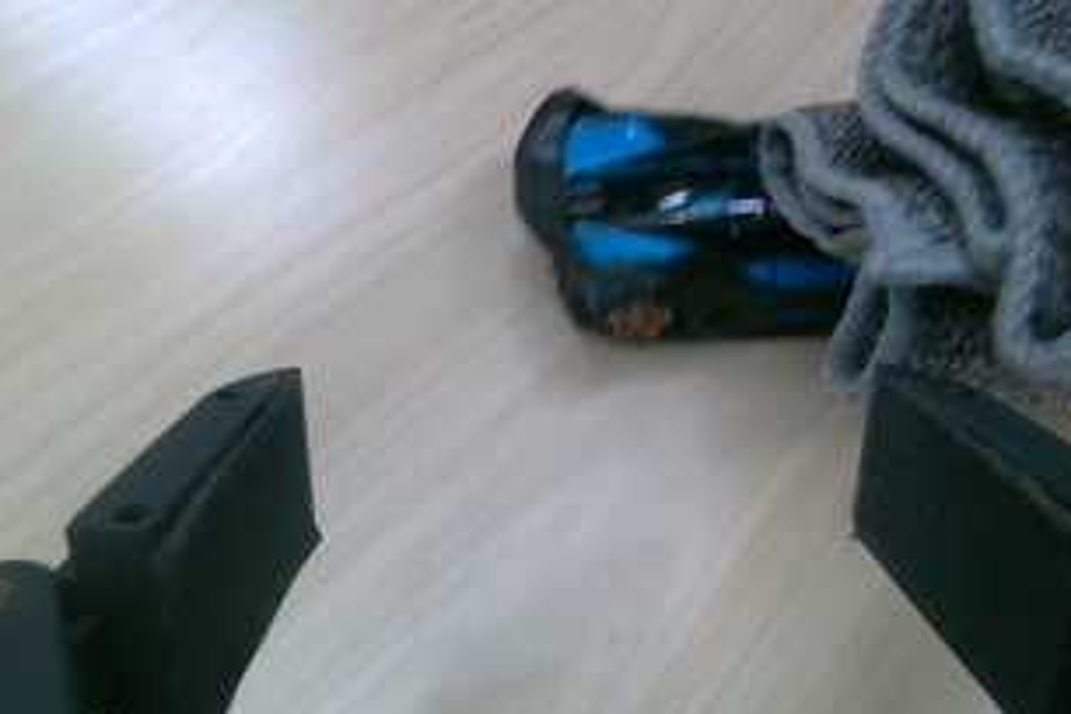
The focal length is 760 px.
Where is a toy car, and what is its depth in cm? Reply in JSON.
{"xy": [684, 264], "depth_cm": 18.8}
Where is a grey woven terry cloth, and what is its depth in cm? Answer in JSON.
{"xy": [1023, 180], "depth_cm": 11.0}
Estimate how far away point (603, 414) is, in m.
0.20
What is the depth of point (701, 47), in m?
0.28
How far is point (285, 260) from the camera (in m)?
0.23
